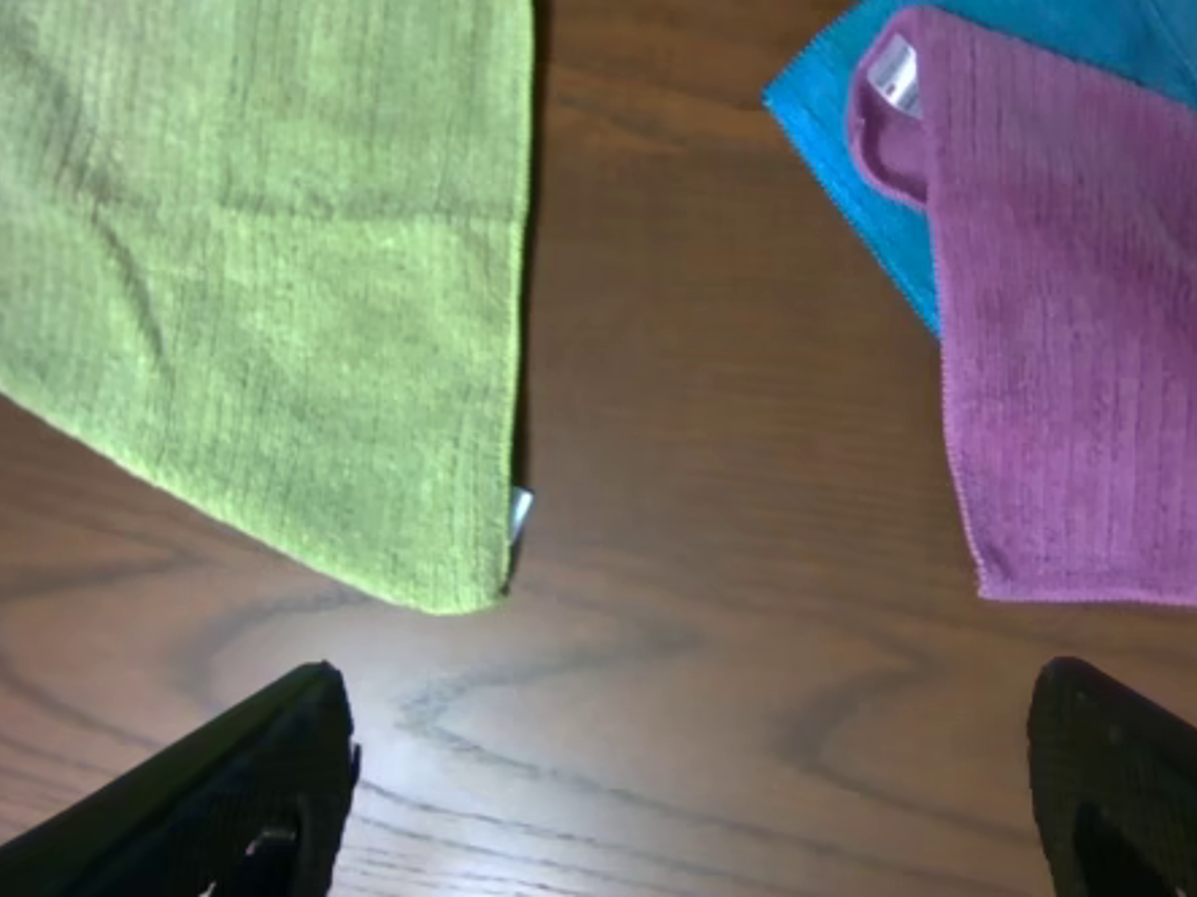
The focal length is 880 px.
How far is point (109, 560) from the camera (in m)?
0.342
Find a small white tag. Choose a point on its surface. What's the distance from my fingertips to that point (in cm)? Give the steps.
Where the fingertips would meet: pixel (676, 728), depth ≈ 9.5 cm
Small white tag: pixel (893, 74), depth ≈ 31.0 cm
Forward = object depth - fingertip depth = 31.0 - 9.5 = 21.5 cm
Right of the fingertips ≈ 7.6 cm
Down from the fingertips ≈ -15.3 cm
Straight-line distance = √(forward² + right² + down²) = √(21.5² + 7.6² + (-15.3)²) = 27.5 cm
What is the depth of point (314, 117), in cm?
34.5
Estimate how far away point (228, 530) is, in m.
0.338
